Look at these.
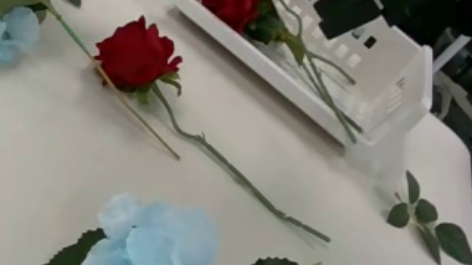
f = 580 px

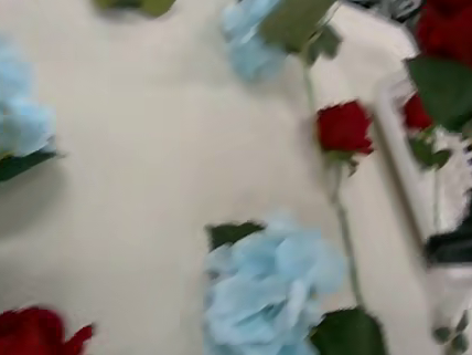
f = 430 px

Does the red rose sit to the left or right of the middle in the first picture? left
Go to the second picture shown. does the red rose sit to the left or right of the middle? right
